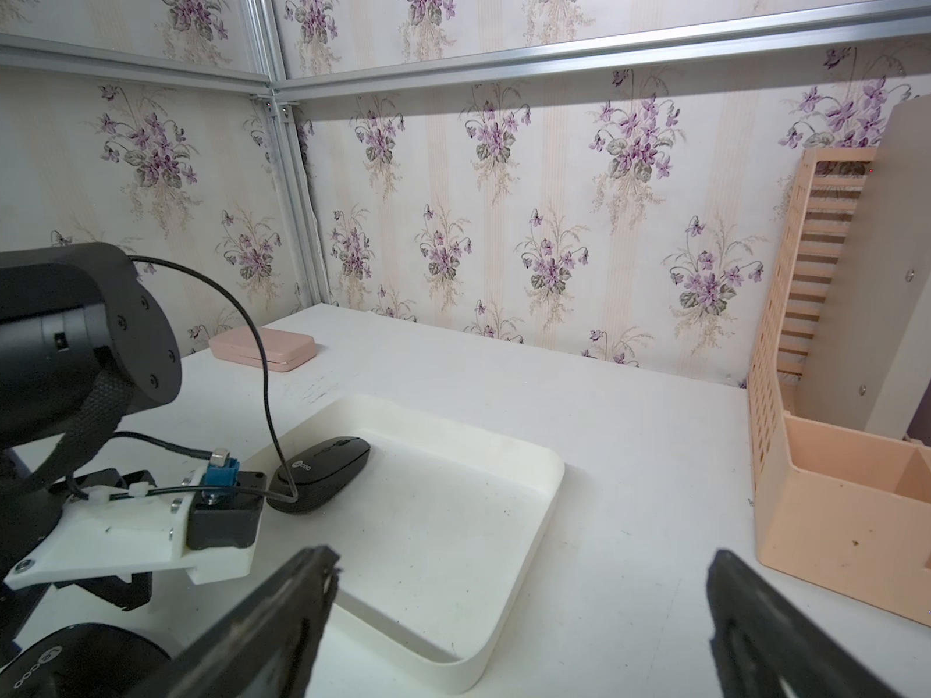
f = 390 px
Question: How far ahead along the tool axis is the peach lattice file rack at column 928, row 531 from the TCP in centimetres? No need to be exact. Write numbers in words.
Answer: eleven centimetres

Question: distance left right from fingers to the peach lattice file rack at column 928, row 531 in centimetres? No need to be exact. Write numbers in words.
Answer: right twenty-five centimetres

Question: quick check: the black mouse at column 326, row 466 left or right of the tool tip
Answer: left

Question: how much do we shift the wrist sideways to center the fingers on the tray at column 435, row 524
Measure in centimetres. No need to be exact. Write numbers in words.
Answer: left six centimetres

